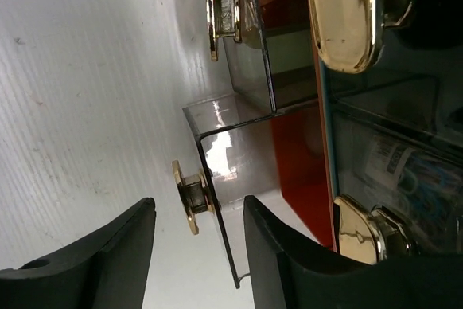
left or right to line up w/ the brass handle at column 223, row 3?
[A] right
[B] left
A
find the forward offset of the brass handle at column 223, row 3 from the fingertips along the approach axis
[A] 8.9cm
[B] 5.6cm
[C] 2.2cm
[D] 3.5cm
B
